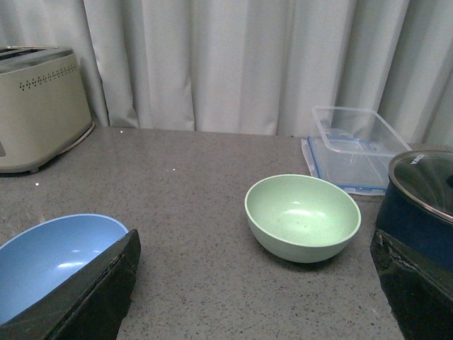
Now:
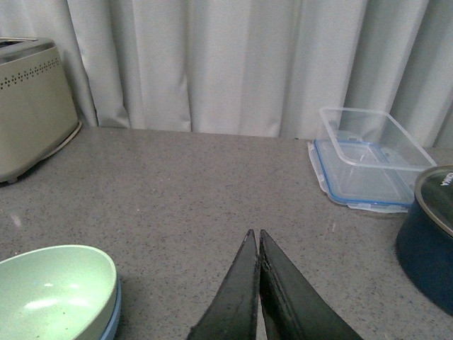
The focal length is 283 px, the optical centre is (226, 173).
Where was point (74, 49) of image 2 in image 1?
[90, 55]
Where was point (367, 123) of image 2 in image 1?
[357, 122]
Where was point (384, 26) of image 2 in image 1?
[369, 32]
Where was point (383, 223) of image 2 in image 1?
[367, 205]
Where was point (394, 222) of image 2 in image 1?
[377, 204]
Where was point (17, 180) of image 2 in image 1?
[38, 170]
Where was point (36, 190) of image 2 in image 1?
[55, 179]
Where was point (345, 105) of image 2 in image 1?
[335, 105]
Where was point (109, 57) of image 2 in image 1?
[121, 62]
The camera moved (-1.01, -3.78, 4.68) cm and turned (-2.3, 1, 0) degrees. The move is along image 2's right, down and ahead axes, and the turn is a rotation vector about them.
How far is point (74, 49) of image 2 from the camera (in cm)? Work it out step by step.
Same point in image 1: (90, 55)
Lens distortion: small
Corrected for the turn = (90, 55) rotated by (2.3, -1, 0) degrees = (81, 40)
Disparity in y = 40 − 49 = -9 px, too small to triangulate
Depth ≈ 54.5 cm
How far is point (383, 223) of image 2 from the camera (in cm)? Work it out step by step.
Same point in image 1: (367, 205)
Lens distortion: small
Corrected for the turn = (367, 205) rotated by (2.3, -1, 0) degrees = (360, 193)
Disparity in y = 193 − 223 = -30 px
Pixels from centre = 193 − 173 = 20 px
Depth = (focal length × move down − pixels from centre × move ahead) / disparity = (283 × (-3.78) − 20 × 4.68) / (-30) = (-1069.74 − 93.6) / (-30) = -1163.34 / (-30) = 38.8 cm
